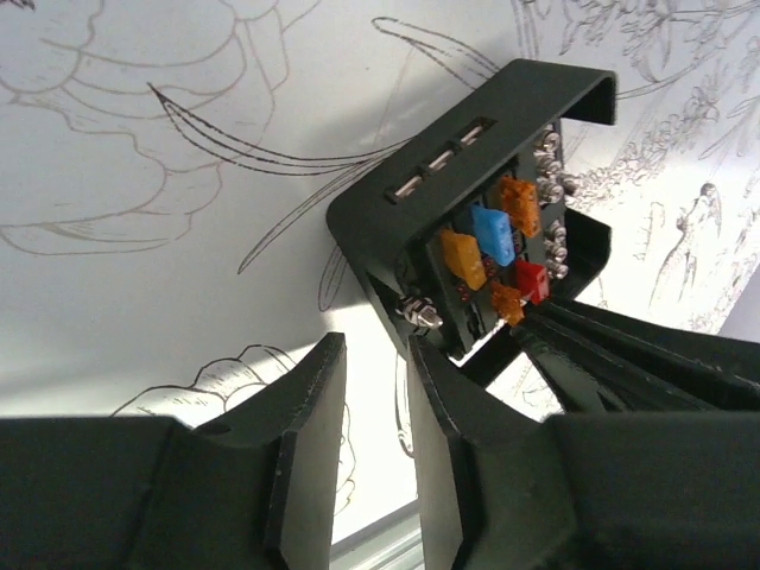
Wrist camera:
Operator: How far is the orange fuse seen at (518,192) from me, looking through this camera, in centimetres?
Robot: Roughly 13.0 centimetres.
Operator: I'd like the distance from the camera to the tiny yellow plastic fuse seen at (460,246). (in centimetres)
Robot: 12.5 centimetres.
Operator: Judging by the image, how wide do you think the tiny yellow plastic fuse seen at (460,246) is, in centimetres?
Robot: 1.0 centimetres or so.
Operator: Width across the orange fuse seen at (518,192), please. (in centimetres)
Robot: About 1.0 centimetres, judging by the image.
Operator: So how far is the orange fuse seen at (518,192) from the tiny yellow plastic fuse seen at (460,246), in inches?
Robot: I get 0.9 inches.
